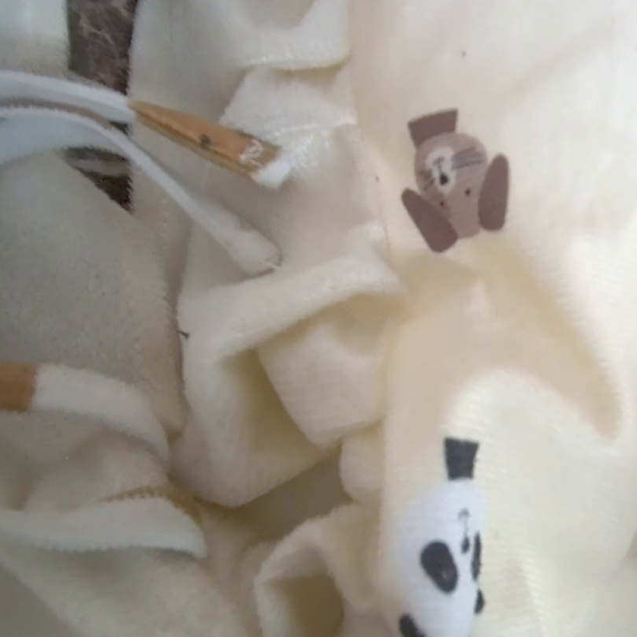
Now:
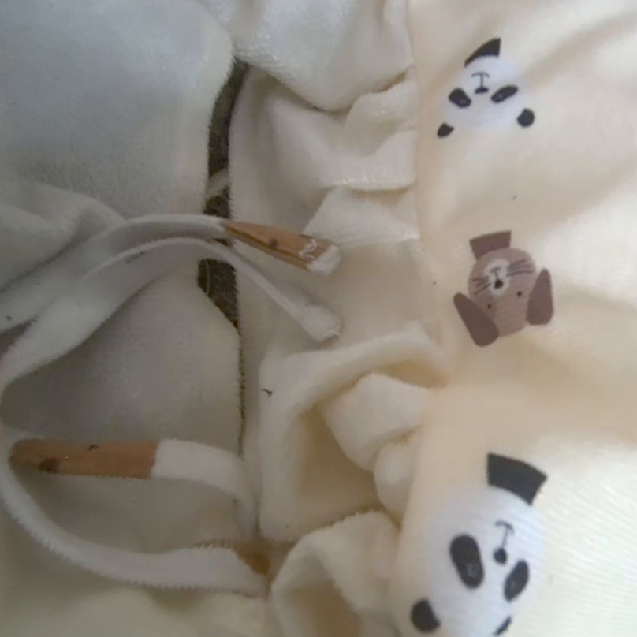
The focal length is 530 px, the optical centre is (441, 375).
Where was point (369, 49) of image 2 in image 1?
out of view
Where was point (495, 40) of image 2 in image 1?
out of view
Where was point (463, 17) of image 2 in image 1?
out of view
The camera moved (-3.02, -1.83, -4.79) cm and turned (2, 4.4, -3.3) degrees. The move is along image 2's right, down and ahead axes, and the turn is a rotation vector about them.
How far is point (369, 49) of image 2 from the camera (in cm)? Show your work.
Match in image 1: out of view, so can't triangulate
Depth by eye ~ 15.1 cm
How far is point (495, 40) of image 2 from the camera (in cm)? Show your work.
Match in image 1: out of view, so can't triangulate
Depth by eye ~ 14.5 cm
